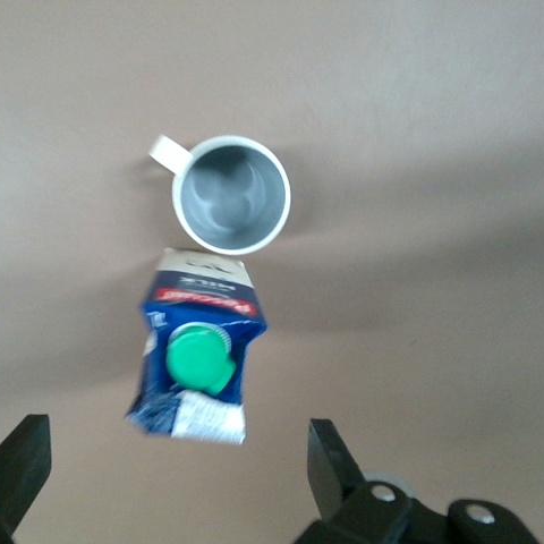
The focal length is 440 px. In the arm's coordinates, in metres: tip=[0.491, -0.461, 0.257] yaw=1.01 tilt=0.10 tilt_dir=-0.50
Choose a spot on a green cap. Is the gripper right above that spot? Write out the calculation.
Green cap: at (200, 363)
Going straight down, the gripper lands at: (187, 368)
Offset right in the picture ~ 0.007 m
Offset up in the picture ~ 0.002 m
Picture right, in the arm's axes = (cos(yaw), sin(yaw)) = (cos(1.01), sin(1.01)) = (0.532, 0.847)
Picture up, in the arm's axes = (-sin(yaw), cos(yaw)) = (-0.847, 0.532)
Move = offset right * picture right + offset up * picture up = 0.007 * (0.532, 0.847) + 0.002 * (-0.847, 0.532) = (0.002, 0.007) m
Target = tip + move = (0.491, -0.461) + (0.002, 0.007) = (0.493, -0.454) m
Length of the move = sqrt(0.002**2 + 0.007**2) = 0.007 m
Lined up (within 0.02 m)? 0.007 < 0.02, so yes
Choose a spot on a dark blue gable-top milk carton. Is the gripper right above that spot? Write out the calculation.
Dark blue gable-top milk carton: at (202, 312)
Going straight down, the gripper lands at: (187, 368)
Offset right in the picture ~ 0.009 m
Offset up in the picture ~ 0.027 m
Picture right, in the arm's axes = (cos(yaw), sin(yaw)) = (cos(1.01), sin(1.01)) = (0.532, 0.847)
Picture up, in the arm's axes = (-sin(yaw), cos(yaw)) = (-0.847, 0.532)
Move = offset right * picture right + offset up * picture up = 0.009 * (0.532, 0.847) + 0.027 * (-0.847, 0.532) = (-0.018, 0.022) m
Target = tip + move = (0.491, -0.461) + (-0.018, 0.022) = (0.473, -0.439) m
Length of the move = sqrt((-0.018)**2 + 0.022**2) = 0.028 m
Lined up (within 0.02 m)? 0.028 >= 0.02, so no
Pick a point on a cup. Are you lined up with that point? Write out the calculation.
Cup: at (230, 189)
Going straight down, the gripper lands at: (187, 368)
Offset right in the picture ~ 0.036 m
Offset up in the picture ~ 0.093 m
Picture right, in the arm's axes = (cos(yaw), sin(yaw)) = (cos(1.01), sin(1.01)) = (0.532, 0.847)
Picture up, in the arm's axes = (-sin(yaw), cos(yaw)) = (-0.847, 0.532)
Move = offset right * picture right + offset up * picture up = 0.036 * (0.532, 0.847) + 0.093 * (-0.847, 0.532) = (-0.060, 0.080) m
Target = tip + move = (0.491, -0.461) + (-0.060, 0.080) = (0.431, -0.381) m
Length of the move = sqrt((-0.060)**2 + 0.080**2) = 0.100 m
Lined up (within 0.02 m)? 0.100 >= 0.02, so no
